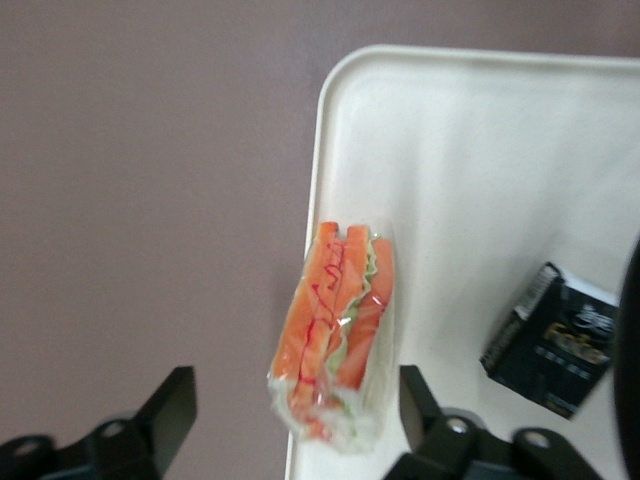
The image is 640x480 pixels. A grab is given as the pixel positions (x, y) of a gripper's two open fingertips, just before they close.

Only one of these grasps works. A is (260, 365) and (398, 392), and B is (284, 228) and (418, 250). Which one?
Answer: A

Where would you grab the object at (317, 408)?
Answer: [[263, 336], [401, 354]]

